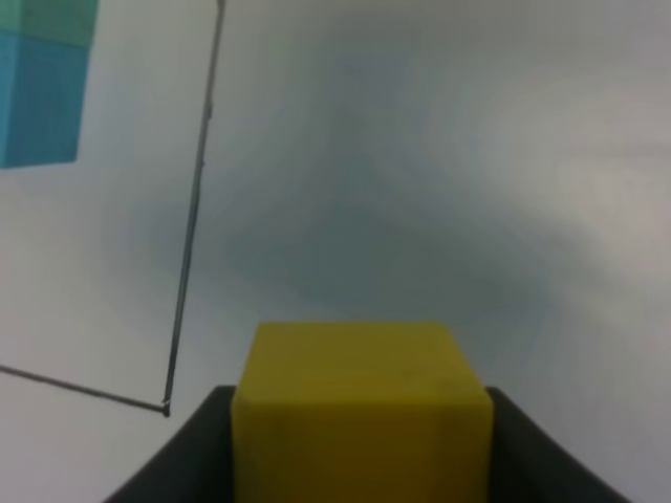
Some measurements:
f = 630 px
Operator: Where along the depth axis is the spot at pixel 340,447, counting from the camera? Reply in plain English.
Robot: The range from the camera to the spot at pixel 340,447 is 4.0in.
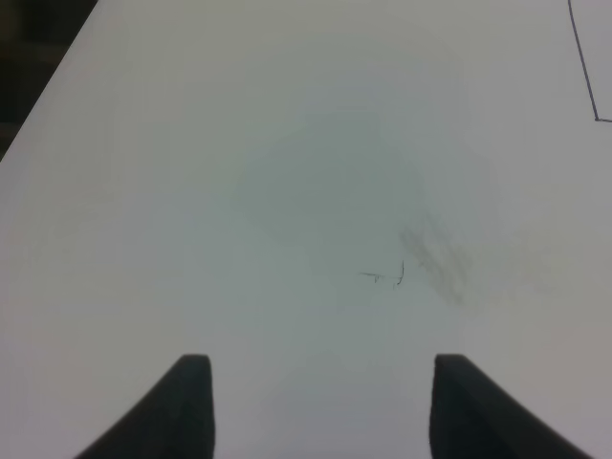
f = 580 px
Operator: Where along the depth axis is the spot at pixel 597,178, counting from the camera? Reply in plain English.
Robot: The range from the camera to the spot at pixel 597,178 is 17.6in.
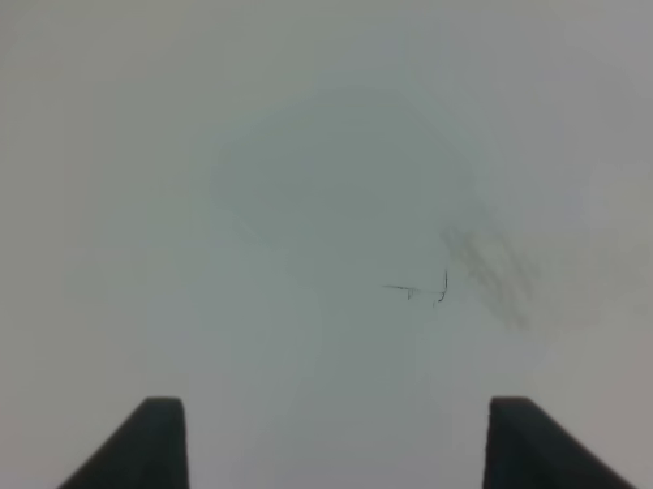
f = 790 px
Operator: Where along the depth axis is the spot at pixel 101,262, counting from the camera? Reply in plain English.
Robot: The range from the camera to the spot at pixel 101,262 is 15.5in.
